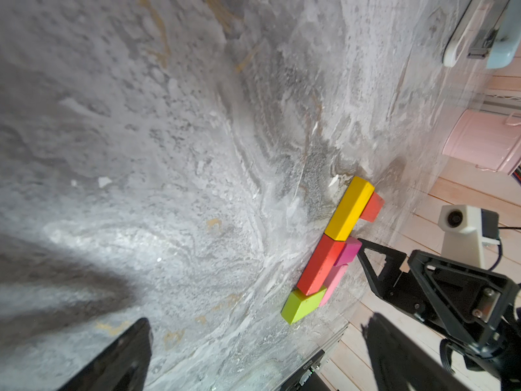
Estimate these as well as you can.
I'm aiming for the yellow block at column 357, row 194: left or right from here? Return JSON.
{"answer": "right"}

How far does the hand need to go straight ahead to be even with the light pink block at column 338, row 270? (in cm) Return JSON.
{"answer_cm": 13.1}

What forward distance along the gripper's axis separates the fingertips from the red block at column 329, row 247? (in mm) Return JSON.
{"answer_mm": 108}

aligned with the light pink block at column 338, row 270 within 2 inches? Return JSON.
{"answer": false}

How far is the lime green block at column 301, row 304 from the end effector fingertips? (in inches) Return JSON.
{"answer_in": 5.6}

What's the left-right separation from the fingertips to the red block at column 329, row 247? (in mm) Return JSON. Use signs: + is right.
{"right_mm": 67}

